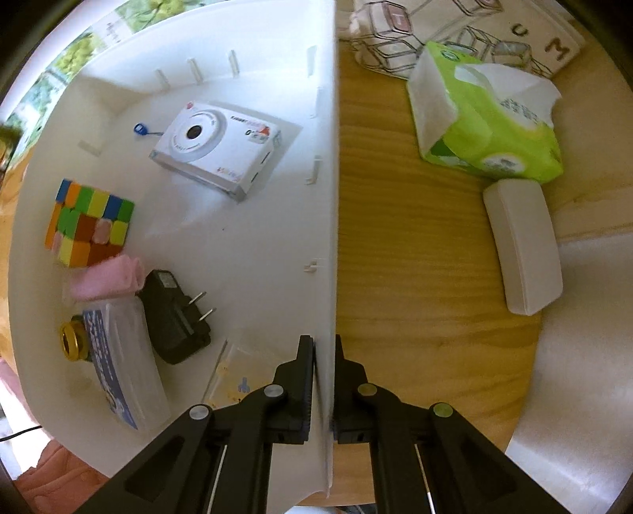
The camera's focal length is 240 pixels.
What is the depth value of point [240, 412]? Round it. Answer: 0.07 m.
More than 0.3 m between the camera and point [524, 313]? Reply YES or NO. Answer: NO.
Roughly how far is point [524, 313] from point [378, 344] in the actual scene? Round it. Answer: 0.13 m.
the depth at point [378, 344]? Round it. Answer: 0.16 m.
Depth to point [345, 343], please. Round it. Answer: 0.16 m.
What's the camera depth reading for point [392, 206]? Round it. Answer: 0.16 m.
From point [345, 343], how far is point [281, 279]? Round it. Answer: 0.06 m.
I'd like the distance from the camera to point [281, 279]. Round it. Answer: 0.15 m.
